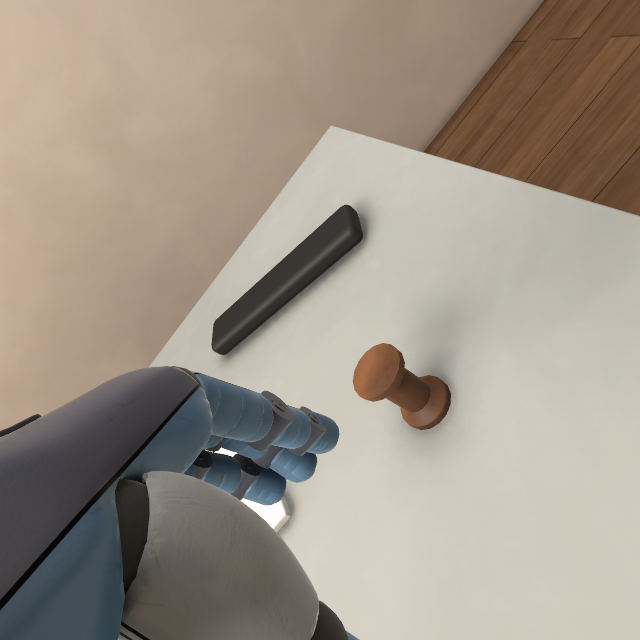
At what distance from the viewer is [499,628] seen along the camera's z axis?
227 mm

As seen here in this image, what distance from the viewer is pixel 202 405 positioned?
109mm

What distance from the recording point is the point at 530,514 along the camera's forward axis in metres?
0.241

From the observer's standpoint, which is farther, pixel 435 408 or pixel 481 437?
pixel 435 408

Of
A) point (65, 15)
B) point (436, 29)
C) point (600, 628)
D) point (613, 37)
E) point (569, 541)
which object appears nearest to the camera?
point (600, 628)

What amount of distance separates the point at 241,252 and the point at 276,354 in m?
0.245

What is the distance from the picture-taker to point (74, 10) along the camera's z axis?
4.398 ft

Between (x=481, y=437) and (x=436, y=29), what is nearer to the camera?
(x=481, y=437)

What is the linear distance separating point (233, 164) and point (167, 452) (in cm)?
168.3

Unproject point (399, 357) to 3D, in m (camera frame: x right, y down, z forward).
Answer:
(0.046, 0.021, 0.283)

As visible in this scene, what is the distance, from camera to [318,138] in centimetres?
172.1

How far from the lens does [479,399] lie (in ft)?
0.962

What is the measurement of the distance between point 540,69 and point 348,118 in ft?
2.099

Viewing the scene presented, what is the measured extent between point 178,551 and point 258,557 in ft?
0.043

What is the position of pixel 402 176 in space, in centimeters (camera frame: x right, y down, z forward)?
(7.9, -13.8, 47.5)

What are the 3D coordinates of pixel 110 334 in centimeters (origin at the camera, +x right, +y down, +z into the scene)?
(-75.0, 5.2, 177.0)

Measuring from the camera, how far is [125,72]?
144.2cm

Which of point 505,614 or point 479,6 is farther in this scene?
point 479,6

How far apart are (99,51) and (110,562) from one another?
5.454ft

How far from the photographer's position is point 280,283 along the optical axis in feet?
1.652

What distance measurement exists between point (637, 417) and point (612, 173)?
1208 millimetres

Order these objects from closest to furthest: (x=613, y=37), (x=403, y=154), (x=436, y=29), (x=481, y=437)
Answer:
(x=481, y=437) < (x=403, y=154) < (x=613, y=37) < (x=436, y=29)

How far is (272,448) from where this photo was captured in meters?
0.175
